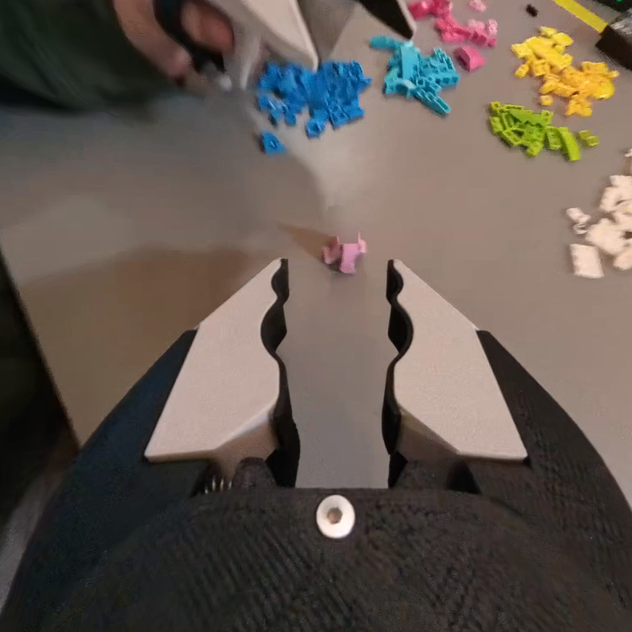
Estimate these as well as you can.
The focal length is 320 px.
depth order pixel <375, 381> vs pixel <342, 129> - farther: pixel <342, 129>
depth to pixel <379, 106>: 26.1 centimetres
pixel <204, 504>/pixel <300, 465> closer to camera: pixel <204, 504>
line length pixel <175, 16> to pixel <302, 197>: 11.4 centimetres
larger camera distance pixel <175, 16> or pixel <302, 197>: pixel <302, 197>
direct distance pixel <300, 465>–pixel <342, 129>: 24.2 centimetres
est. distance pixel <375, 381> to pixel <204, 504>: 14.2 centimetres
